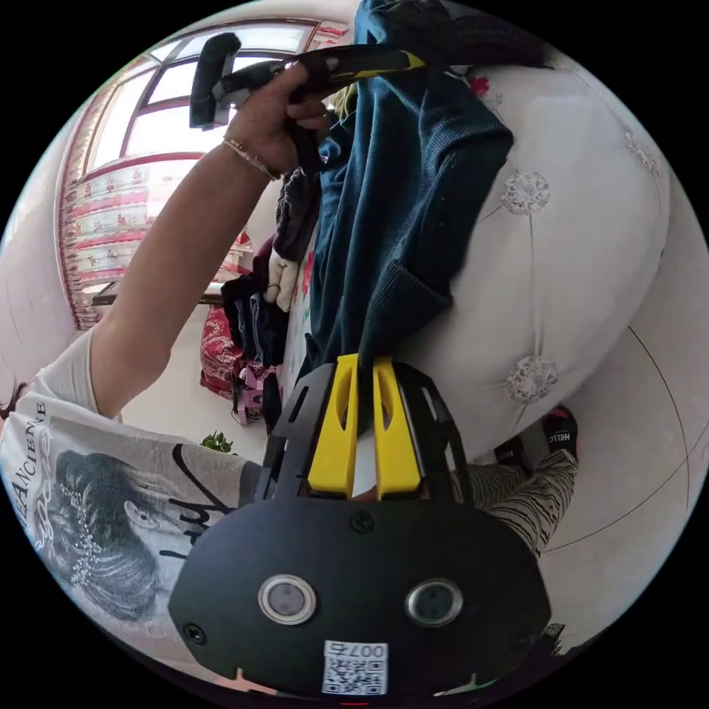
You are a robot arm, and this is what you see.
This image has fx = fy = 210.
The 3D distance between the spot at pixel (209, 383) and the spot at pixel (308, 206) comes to 1747 mm.
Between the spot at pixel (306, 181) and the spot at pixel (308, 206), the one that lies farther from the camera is the spot at pixel (308, 206).
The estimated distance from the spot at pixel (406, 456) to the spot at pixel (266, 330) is 1008 mm.
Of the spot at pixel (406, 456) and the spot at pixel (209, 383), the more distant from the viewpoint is the spot at pixel (209, 383).
